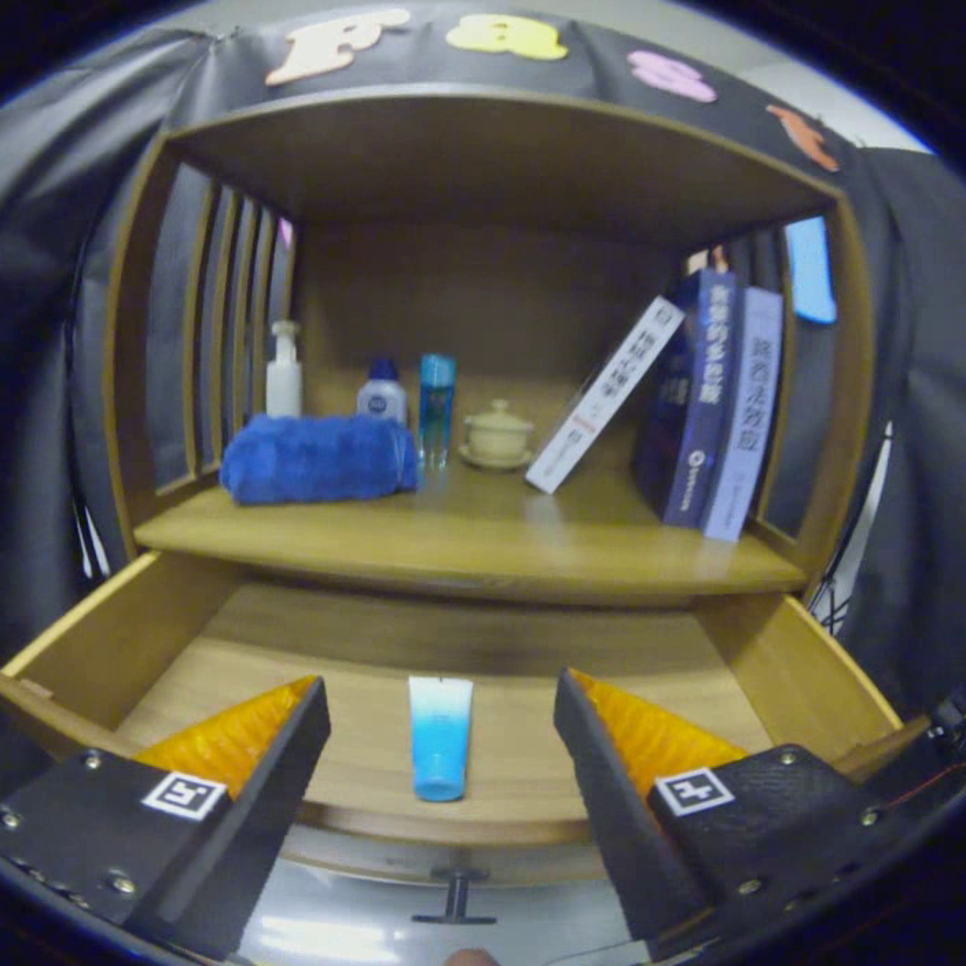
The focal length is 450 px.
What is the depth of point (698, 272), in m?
0.310
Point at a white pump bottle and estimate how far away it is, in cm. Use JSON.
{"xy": [283, 371], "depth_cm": 49.2}
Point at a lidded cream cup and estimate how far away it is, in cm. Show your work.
Pixel: (499, 432)
Opposite edges: (465, 432), (533, 438)
Apparent span = sqrt((533 - 465)^2 + (438 - 432)^2) = 68 px
Real span ≈ 8.2 cm
Depth = focal length * real span / apparent span = 450 * 8.2 / 68 = 54.3 cm
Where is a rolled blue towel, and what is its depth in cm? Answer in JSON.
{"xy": [318, 458], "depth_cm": 37.2}
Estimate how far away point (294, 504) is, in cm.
38.1
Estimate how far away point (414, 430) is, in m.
0.601
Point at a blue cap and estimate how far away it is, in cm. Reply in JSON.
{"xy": [384, 368], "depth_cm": 53.5}
